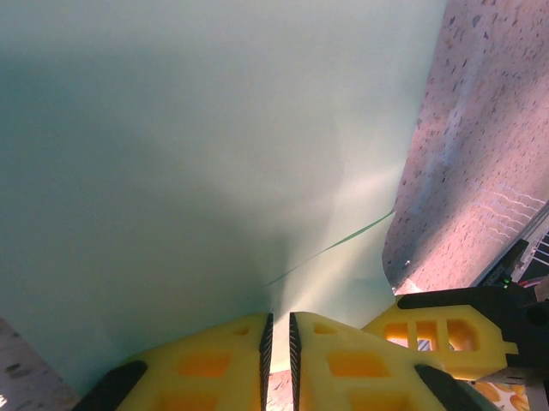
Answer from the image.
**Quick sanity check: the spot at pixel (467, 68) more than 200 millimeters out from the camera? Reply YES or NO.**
NO.

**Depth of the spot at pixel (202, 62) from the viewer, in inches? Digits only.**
2.0

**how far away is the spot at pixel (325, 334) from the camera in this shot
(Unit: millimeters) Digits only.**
74

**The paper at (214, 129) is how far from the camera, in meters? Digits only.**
0.057

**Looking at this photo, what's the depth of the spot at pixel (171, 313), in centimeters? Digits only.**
6.8

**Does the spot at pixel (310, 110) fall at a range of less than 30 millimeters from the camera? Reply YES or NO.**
NO.

